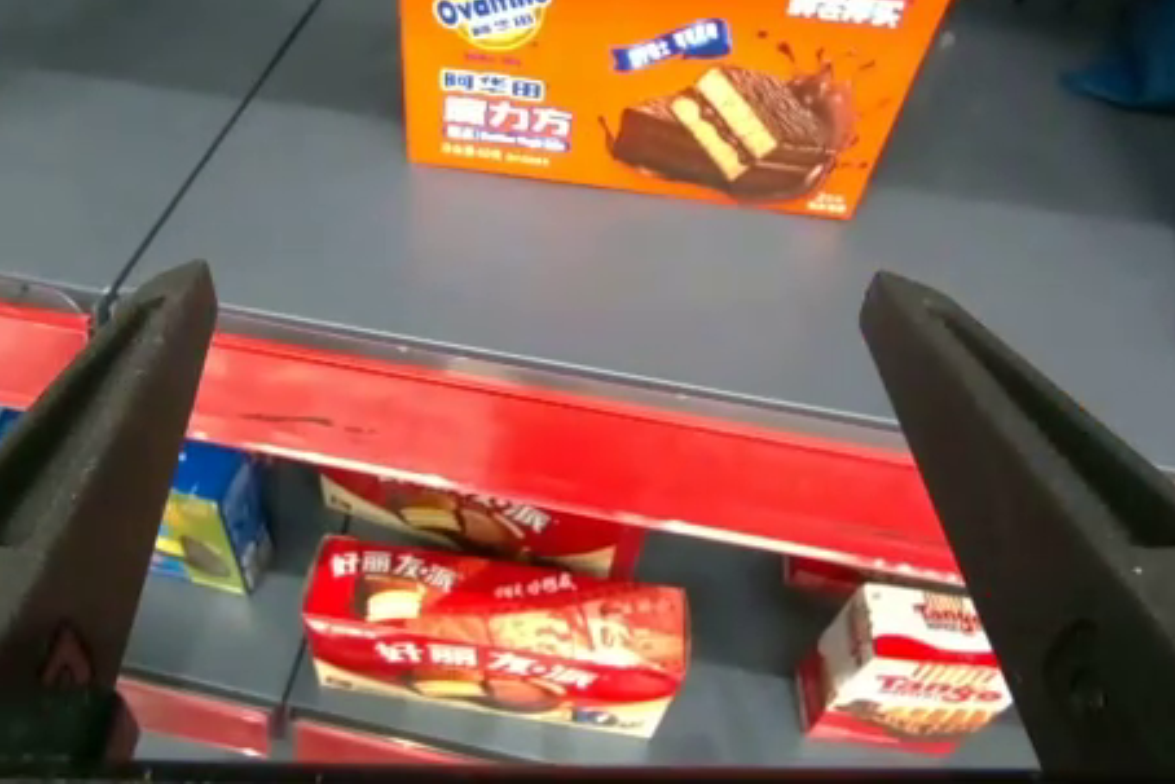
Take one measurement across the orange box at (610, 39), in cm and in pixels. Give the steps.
Real size ≈ 16.5 cm
Edge pixels: (403, 20), (915, 69)
Size in the image = √((915 − 403)² + (69 − 20)²) = 514 px
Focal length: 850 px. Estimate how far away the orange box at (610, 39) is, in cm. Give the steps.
Depth = focal length × real size ÷ size in the image = 850 × 16.5 ÷ 514 = 27.3 cm
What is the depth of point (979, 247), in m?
0.310
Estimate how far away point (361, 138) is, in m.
0.333
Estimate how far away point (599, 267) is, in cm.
29.2
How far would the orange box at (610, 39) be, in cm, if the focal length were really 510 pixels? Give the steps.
Depth = focal length × real size ÷ size in the image = 510 × 16.5 ÷ 514 = 16.4 cm
